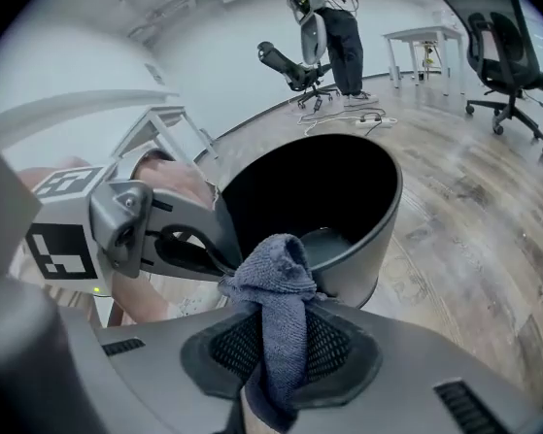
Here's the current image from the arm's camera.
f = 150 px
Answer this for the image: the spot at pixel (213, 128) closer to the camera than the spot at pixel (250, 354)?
no
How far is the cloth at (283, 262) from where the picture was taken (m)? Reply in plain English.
0.079m or so.
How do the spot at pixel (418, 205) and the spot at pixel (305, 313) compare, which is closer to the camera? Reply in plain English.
The spot at pixel (305, 313).
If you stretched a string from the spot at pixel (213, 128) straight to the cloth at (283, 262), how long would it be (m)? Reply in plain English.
4.020m
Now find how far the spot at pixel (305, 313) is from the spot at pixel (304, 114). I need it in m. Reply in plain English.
My estimate is 1.967m.
